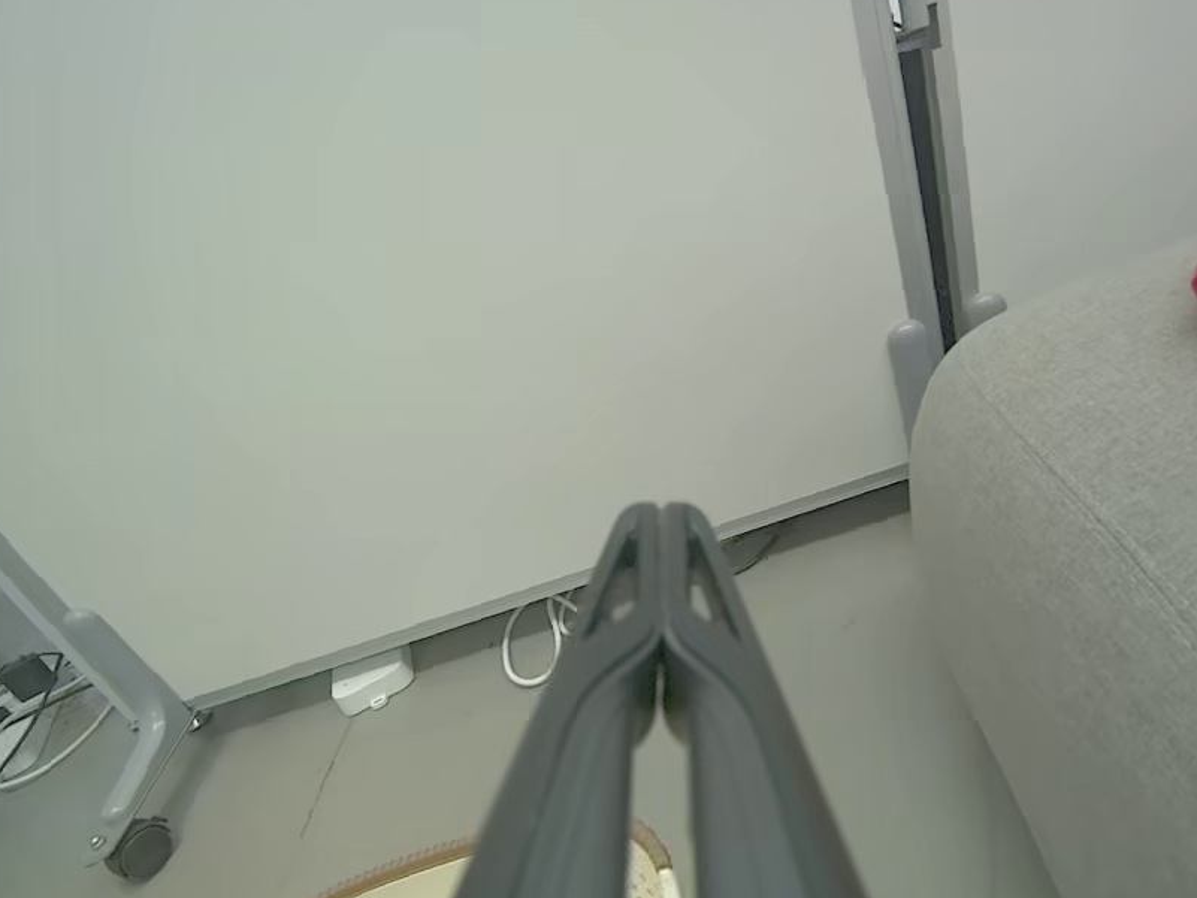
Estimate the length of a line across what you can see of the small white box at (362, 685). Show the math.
Real size ≈ 9.8 cm
Edge pixels: (332, 695), (413, 670)
Size in the image = √((413 − 332)² + (695 − 670)²) = 85 px
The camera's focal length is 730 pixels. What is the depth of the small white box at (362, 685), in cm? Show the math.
Depth = focal length × real size / size in the image = 730 × 9.8 / 85 = 84.2 cm
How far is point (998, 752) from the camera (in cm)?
43.0
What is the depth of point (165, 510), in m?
0.745
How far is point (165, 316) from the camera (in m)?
0.648
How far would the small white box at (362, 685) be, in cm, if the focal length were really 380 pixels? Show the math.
Depth = focal length × real size / size in the image = 380 × 9.8 / 85 = 43.8 cm
